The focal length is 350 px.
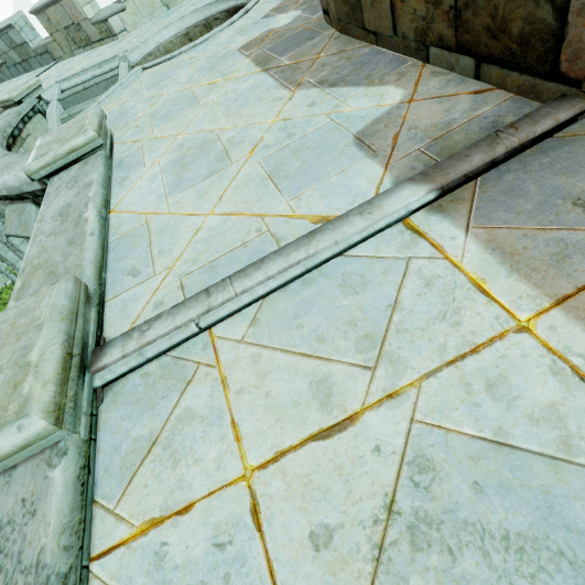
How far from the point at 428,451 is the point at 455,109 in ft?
7.17

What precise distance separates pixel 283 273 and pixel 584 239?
1.35m

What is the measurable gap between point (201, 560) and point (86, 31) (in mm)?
13838

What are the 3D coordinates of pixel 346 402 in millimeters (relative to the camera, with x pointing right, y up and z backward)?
(217, -440, -1467)

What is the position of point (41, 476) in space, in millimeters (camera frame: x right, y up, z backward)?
(-1096, -796, -1569)

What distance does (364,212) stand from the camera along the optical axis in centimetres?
193

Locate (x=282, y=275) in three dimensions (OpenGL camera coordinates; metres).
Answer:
(-0.06, 0.09, -1.89)

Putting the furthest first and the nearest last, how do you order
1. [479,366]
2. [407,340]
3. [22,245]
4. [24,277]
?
1. [22,245]
2. [24,277]
3. [407,340]
4. [479,366]

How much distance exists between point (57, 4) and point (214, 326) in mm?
13305

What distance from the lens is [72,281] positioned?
6.77ft

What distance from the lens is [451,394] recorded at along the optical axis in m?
1.35

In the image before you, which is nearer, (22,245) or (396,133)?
(396,133)

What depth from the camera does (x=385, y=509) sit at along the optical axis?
4.02ft

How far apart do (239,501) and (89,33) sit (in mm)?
13684

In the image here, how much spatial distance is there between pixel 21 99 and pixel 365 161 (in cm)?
979

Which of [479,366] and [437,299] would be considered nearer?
[479,366]

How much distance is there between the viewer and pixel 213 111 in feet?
12.6

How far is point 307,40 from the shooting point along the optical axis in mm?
4175

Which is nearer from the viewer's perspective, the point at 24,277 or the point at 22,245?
the point at 24,277

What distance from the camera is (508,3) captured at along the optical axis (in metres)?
1.93

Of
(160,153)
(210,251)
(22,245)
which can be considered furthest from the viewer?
(22,245)

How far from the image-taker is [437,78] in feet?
8.68

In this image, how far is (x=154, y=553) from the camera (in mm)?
1389
